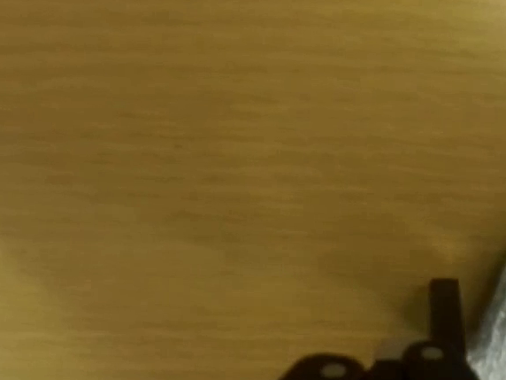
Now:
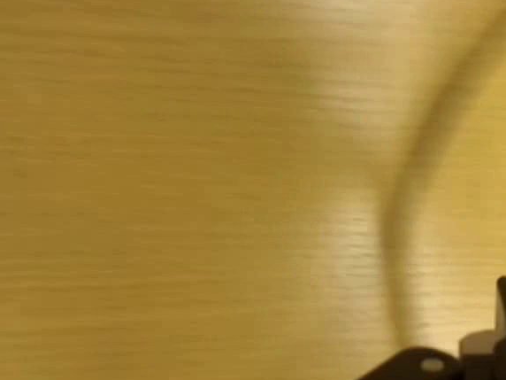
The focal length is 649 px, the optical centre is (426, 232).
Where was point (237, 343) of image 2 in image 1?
out of view
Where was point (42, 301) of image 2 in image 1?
out of view
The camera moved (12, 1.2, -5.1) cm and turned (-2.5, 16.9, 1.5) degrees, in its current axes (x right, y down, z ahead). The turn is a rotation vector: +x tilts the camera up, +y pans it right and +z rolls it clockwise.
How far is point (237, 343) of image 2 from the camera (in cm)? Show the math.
Match in image 1: out of view, so can't triangulate
Depth by eye ≈ 25.6 cm
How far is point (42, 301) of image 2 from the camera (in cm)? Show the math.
Match in image 1: out of view, so can't triangulate
Depth by eye ≈ 23.4 cm
